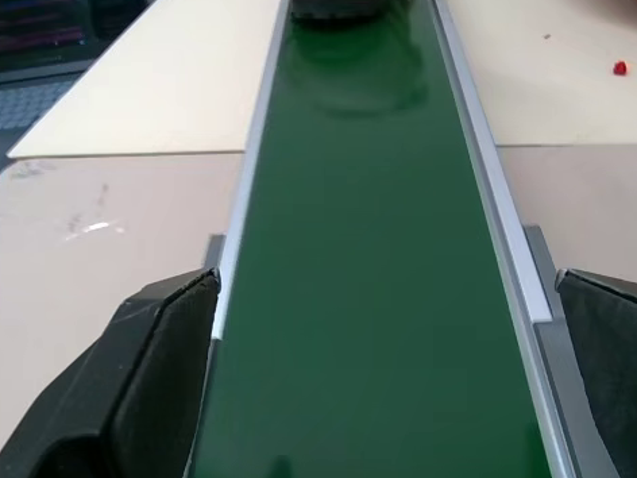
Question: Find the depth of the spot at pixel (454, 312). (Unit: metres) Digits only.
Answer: 0.140

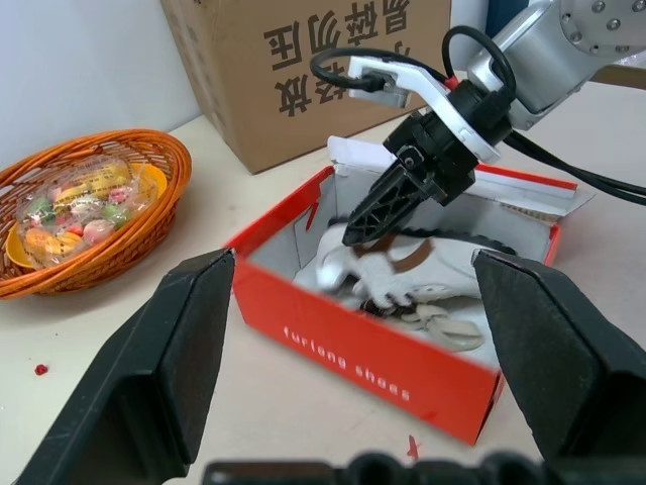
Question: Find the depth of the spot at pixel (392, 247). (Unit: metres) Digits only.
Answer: 0.321

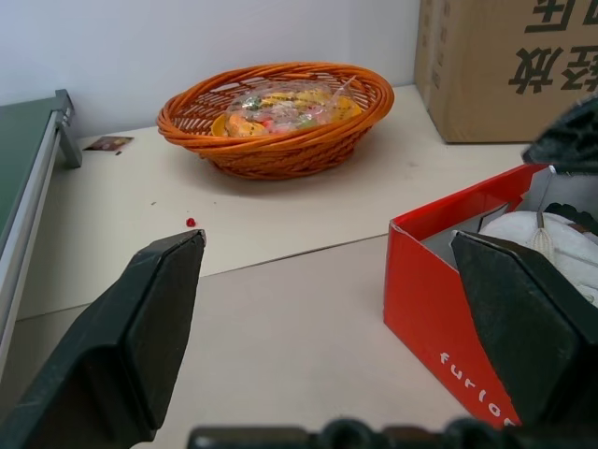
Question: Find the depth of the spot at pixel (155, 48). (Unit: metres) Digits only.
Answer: 0.546

